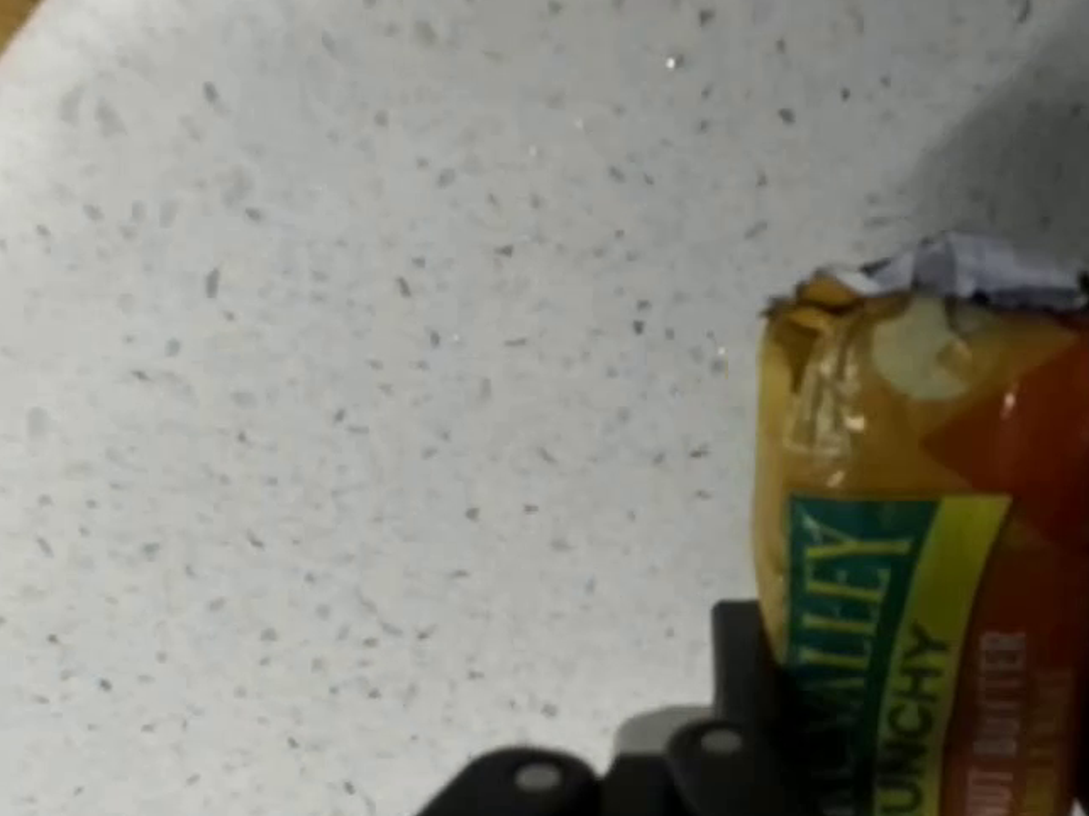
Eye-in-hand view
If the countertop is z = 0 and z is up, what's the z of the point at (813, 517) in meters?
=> It's 0.070 meters up.
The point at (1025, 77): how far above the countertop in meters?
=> Its height is 0.000 meters.
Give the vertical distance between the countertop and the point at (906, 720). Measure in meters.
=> Its height is 0.074 meters.
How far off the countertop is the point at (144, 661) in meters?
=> It's 0.000 meters up.
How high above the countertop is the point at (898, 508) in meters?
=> Its height is 0.072 meters.
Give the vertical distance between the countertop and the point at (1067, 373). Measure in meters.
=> Its height is 0.073 meters.
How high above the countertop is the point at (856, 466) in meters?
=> Its height is 0.072 meters.
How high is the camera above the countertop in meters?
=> It's 0.192 meters up.
